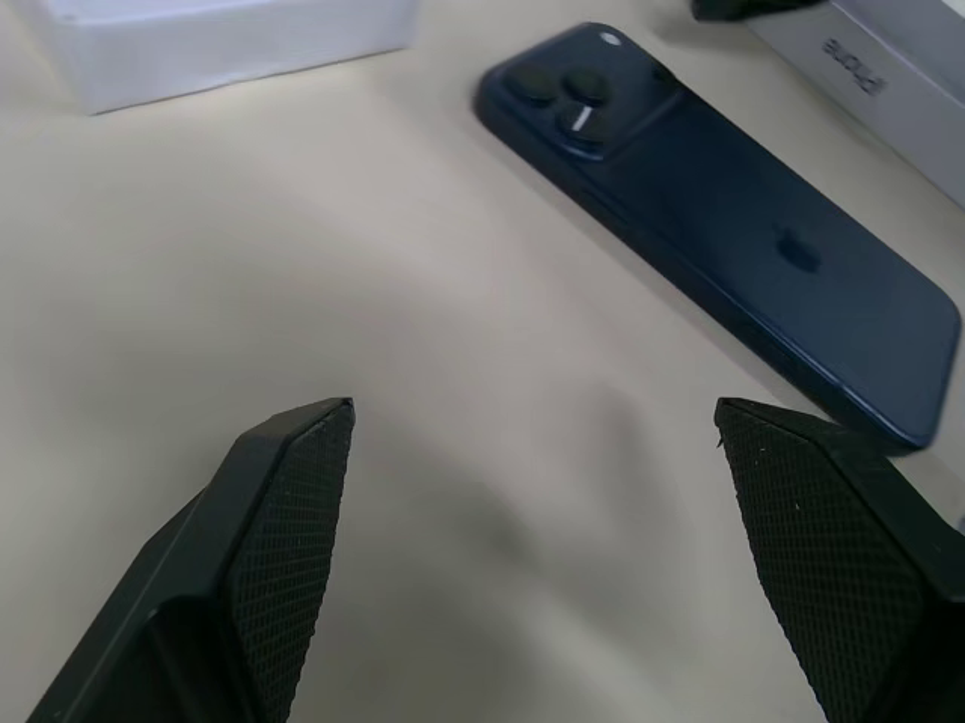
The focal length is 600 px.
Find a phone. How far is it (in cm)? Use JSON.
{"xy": [682, 161], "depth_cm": 17.9}
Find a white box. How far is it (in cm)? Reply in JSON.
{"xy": [846, 59], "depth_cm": 23.9}
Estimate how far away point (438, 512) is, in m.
0.109
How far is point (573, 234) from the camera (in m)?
0.160
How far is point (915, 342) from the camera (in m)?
0.176
